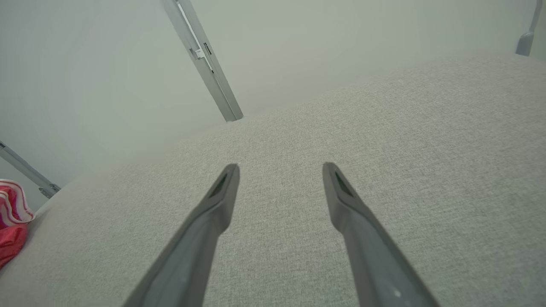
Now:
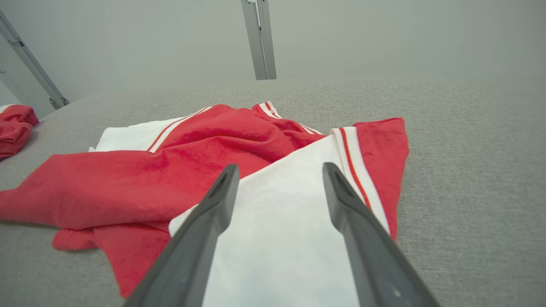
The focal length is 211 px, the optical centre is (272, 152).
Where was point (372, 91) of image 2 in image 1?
[311, 113]
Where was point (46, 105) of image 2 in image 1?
[37, 197]
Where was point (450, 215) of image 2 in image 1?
[372, 210]
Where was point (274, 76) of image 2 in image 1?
[240, 115]
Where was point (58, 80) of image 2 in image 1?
[44, 169]
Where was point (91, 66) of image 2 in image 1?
[72, 148]
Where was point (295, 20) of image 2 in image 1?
[243, 62]
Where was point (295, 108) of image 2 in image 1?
[250, 147]
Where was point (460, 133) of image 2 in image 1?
[379, 134]
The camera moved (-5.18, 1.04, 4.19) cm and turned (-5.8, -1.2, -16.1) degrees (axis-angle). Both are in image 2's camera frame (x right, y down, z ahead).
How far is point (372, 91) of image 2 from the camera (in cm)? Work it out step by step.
Match in image 1: (311, 113)
Lens distortion: small
Corrected for the turn = (311, 113) rotated by (5.8, 1.2, 16.1) degrees = (329, 104)
Disparity in x = 329 - 372 = -43 px
Pixels from centre = 329 - 272 = 57 px
Depth = (focal length * move right - pixels from centre * move ahead) / disparity = (211 * (-5.18) - 57 * 4.19) / (-43) = (-1092.98 - 238.83) / (-43) = -1331.81 / (-43) = 31.0 cm
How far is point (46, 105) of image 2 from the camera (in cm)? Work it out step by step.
Match in image 1: (37, 197)
Lens distortion: too large to triangulate
Depth ~ 96.9 cm
